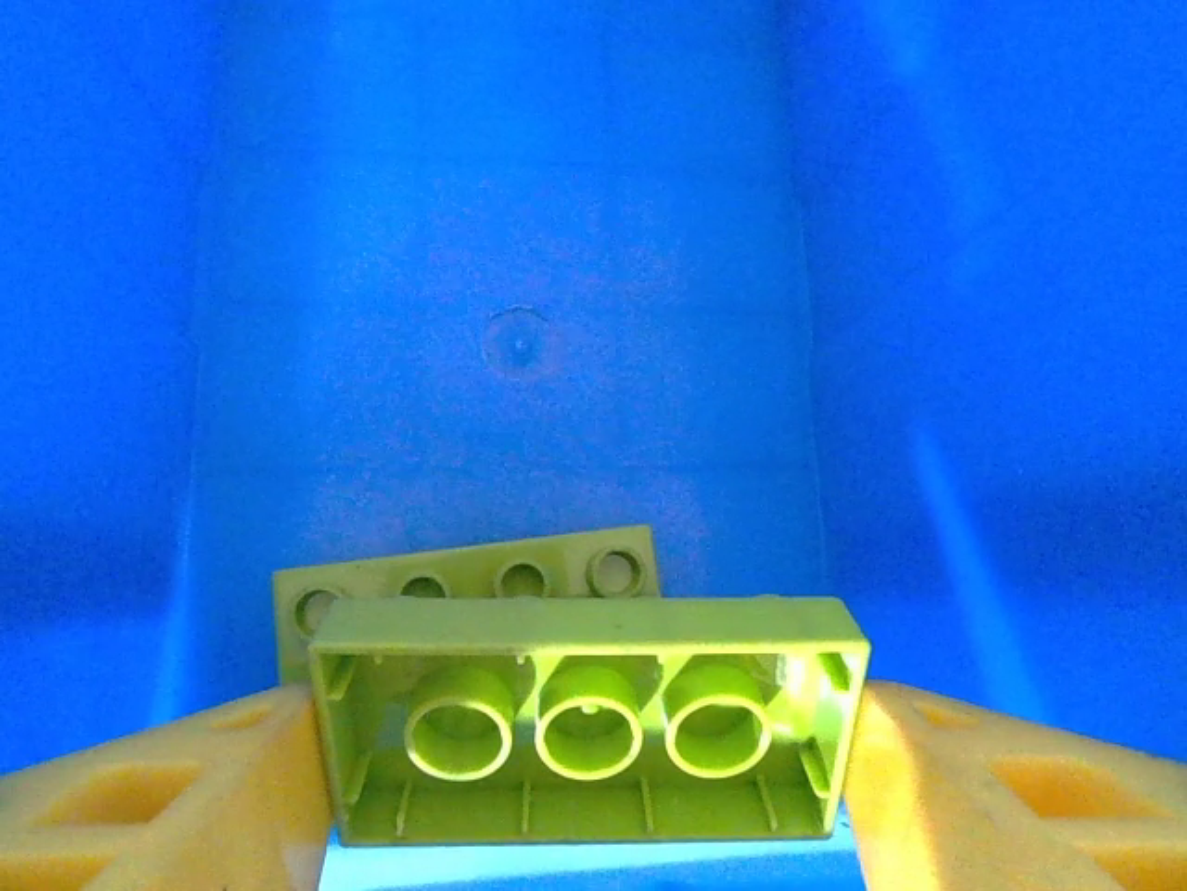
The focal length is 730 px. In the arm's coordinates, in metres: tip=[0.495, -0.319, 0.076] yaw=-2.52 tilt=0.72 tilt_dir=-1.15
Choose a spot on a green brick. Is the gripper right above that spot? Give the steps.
Green brick: pixel (525, 719)
Going straight down, the gripper lands at: (589, 723)
Offset right in the picture ≈ -0.008 m
Offset up in the picture ≈ 0.001 m
Picture right, in the arm's axes = (cos(yaw), sin(yaw)) = (cos(-2.52), sin(-2.52)) = (-0.813, -0.582)
Picture up, in the arm's axes = (-sin(yaw), cos(yaw)) = (0.582, -0.813)
Move = offset right * picture right + offset up * picture up = -0.008 * (-0.813, -0.582) + 0.001 * (0.582, -0.813) = (0.007, 0.004) m
Goal = tip + move = (0.495, -0.319) + (0.007, 0.004) = (0.502, -0.315) m
Distance to move = sqrt(0.007^2 + 0.004^2) = 0.008 m
Lined up (within 0.02 m)? 0.008 < 0.02, so yes
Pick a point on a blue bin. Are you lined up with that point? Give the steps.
Blue bin: pixel (805, 286)
Going straight down, the gripper lands at: (589, 723)
Offset right in the picture ≈ 0.058 m
Offset up in the picture ≈ 0.086 m
Picture right, in the arm's axes = (cos(yaw), sin(yaw)) = (cos(-2.52), sin(-2.52)) = (-0.813, -0.582)
Picture up, in the arm's axes = (-sin(yaw), cos(yaw)) = (0.582, -0.813)
Move = offset right * picture right + offset up * picture up = 0.058 * (-0.813, -0.582) + 0.086 * (0.582, -0.813) = (0.003, -0.104) m
Goal = tip + move = (0.495, -0.319) + (0.003, -0.104) = (0.498, -0.423) m
Distance to move = sqrt(0.003^2 + (-0.104)^2) = 0.104 m
Lined up (within 0.02 m)? 0.104 >= 0.02, so no
